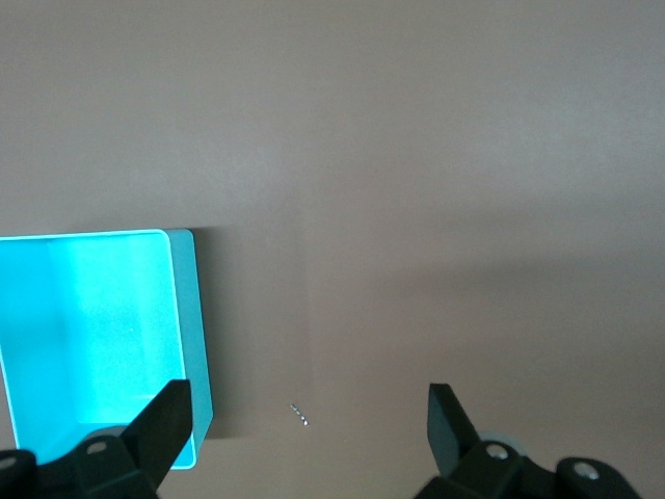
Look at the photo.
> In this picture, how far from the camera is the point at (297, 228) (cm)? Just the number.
58.2
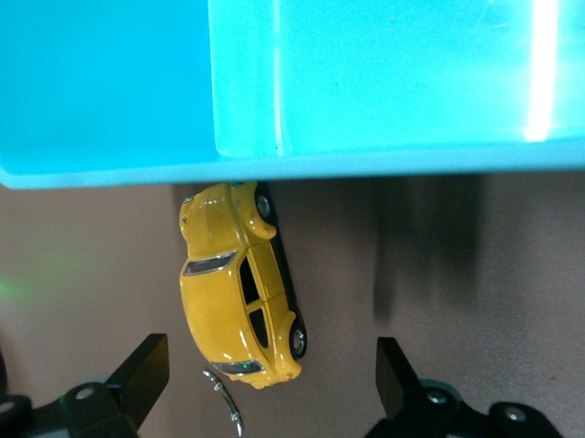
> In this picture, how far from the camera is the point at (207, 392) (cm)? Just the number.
22.1
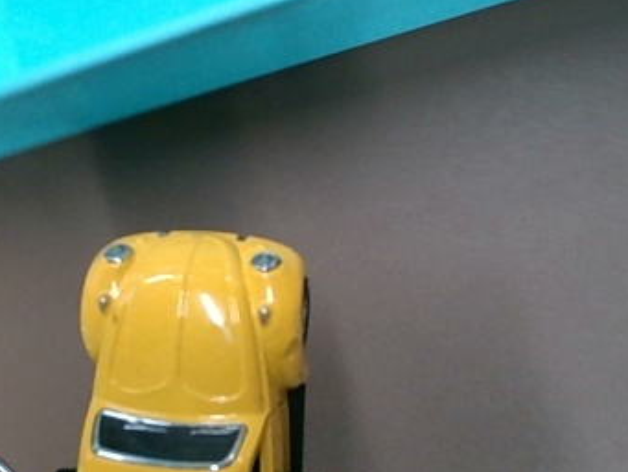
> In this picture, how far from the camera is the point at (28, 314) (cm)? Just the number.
29.2
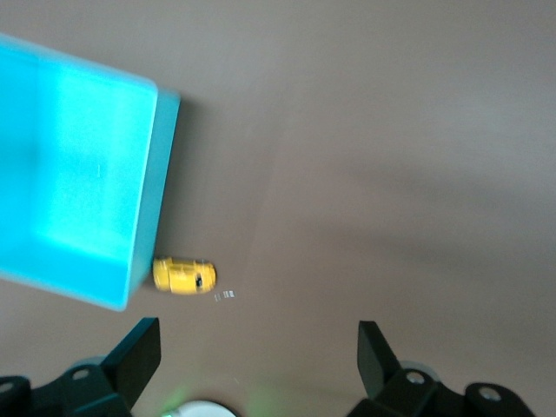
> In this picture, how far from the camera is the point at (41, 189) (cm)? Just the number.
56.4
